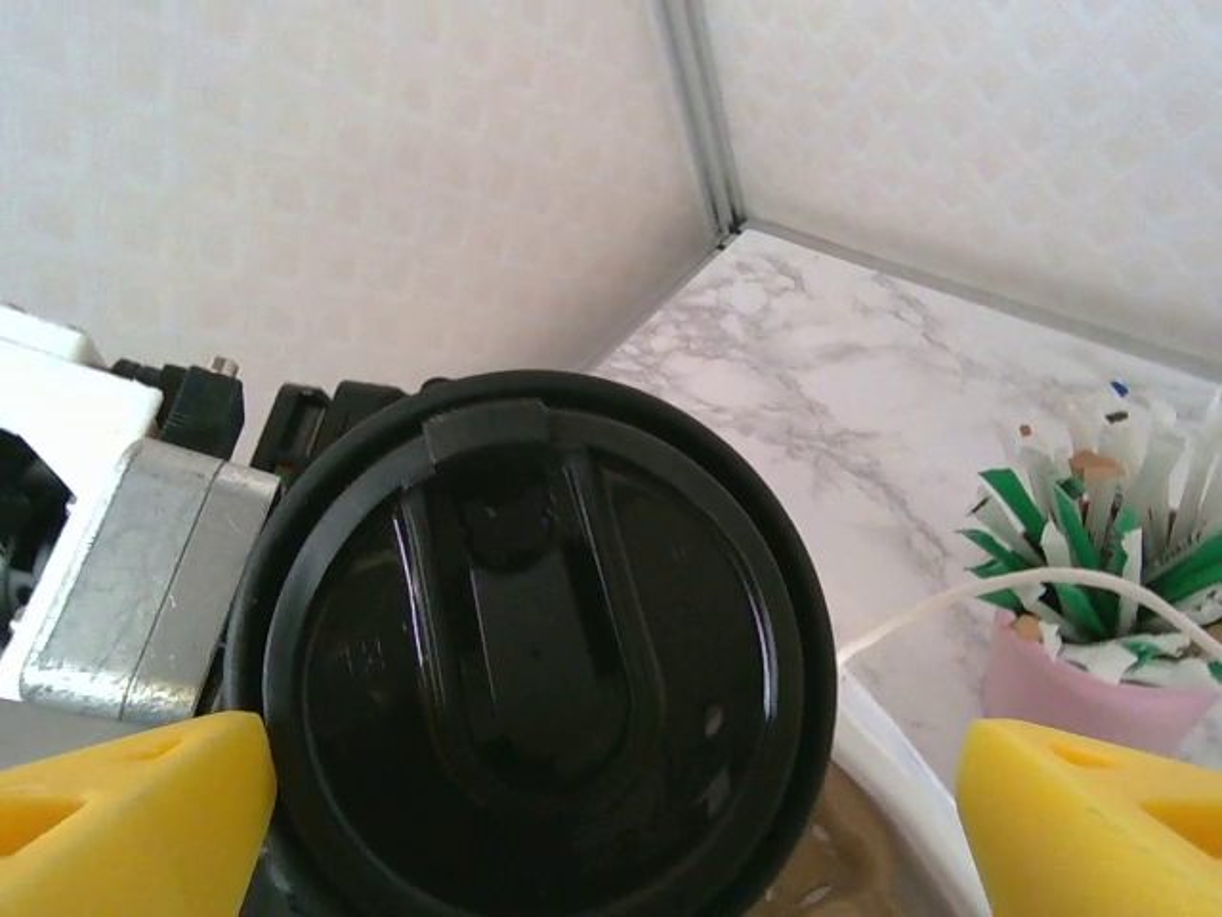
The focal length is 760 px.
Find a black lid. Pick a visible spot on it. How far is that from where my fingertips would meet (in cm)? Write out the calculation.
Where the fingertips would meet: pixel (614, 750), depth ≈ 9.3 cm
Black lid: pixel (545, 667), depth ≈ 9.5 cm
Forward = object depth - fingertip depth = 9.5 - 9.3 = 0.2 cm
Right of the fingertips ≈ -0.9 cm
Down from the fingertips ≈ -1.0 cm
Distance = sqrt(forward^2 + right^2 + down^2) = sqrt(0.2^2 + (-0.9)^2 + (-1.0)^2) = 1.4 cm
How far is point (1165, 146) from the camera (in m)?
0.503
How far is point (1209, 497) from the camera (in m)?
0.325
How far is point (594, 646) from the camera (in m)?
0.096
